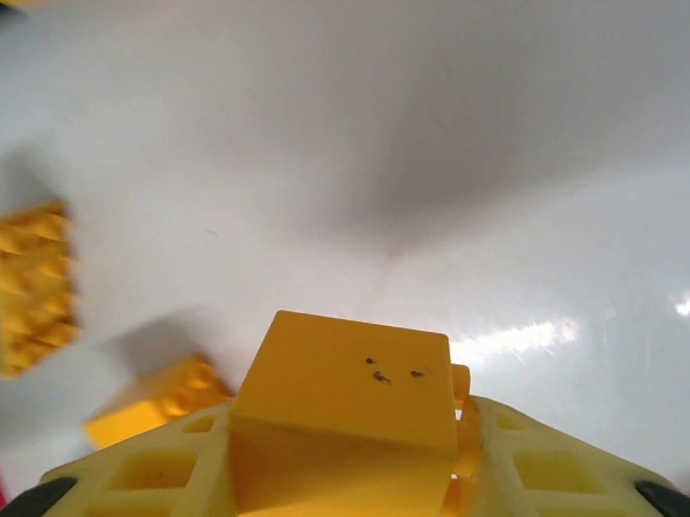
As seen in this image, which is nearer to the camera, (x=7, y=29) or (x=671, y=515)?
(x=671, y=515)

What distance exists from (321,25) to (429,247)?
73mm

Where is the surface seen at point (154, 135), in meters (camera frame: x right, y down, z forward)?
(-0.065, -0.042, 0.156)

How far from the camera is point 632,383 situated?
0.144 metres

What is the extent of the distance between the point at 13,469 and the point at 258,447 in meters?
0.248

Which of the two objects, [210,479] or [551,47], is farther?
[551,47]

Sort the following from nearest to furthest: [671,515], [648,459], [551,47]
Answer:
1. [671,515]
2. [551,47]
3. [648,459]

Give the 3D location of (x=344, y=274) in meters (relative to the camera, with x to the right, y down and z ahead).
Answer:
(0.000, 0.005, 0.156)

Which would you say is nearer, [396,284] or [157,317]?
[396,284]

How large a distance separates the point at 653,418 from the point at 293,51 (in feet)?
0.533

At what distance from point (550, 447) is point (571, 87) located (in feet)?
0.311

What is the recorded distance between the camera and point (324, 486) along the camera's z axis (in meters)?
0.076

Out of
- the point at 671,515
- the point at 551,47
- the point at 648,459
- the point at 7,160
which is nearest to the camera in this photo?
the point at 671,515

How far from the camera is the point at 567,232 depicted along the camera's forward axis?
134 mm

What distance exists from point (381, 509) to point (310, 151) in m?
0.104

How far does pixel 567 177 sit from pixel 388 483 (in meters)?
0.099

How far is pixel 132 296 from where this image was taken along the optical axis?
7.15 inches

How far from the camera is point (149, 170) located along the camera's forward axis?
161mm

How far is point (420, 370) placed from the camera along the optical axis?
8.5 cm

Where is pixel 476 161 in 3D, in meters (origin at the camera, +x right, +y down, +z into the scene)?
(0.038, -0.028, 0.134)

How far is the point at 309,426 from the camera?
7.2 cm

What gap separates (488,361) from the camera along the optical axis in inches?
6.06

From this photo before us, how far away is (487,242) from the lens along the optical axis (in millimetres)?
141
